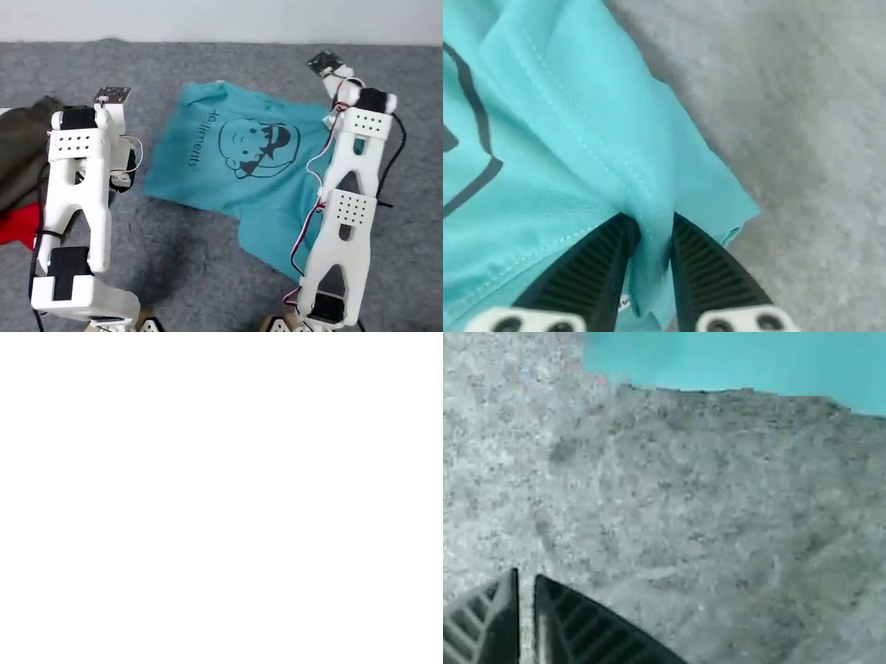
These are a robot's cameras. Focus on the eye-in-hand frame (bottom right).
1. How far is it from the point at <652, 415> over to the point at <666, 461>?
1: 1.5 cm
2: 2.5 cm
1
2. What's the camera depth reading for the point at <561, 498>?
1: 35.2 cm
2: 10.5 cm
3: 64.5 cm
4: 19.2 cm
4
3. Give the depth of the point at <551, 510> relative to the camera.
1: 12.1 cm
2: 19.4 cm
2
